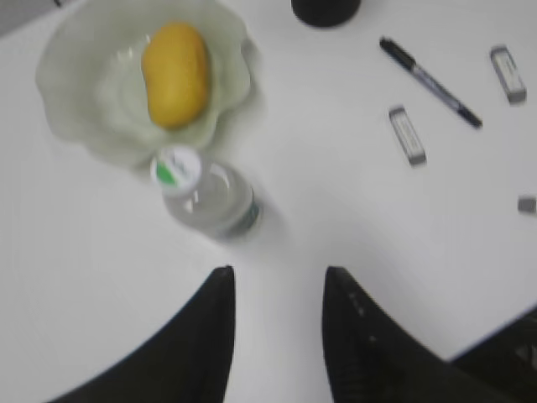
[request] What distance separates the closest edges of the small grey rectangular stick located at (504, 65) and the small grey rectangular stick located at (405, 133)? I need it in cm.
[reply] 9
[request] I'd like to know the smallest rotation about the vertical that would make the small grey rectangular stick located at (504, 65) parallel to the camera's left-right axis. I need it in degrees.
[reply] 77
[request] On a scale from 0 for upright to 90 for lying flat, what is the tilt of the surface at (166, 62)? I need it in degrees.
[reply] 82
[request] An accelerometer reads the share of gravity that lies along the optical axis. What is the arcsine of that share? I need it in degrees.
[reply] 75
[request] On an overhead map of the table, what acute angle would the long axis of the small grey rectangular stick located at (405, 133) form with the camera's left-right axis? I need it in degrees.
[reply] 71
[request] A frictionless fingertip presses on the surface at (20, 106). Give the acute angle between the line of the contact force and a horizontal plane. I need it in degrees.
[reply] 90
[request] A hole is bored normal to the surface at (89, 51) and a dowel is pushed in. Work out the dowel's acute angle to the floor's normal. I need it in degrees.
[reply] 60
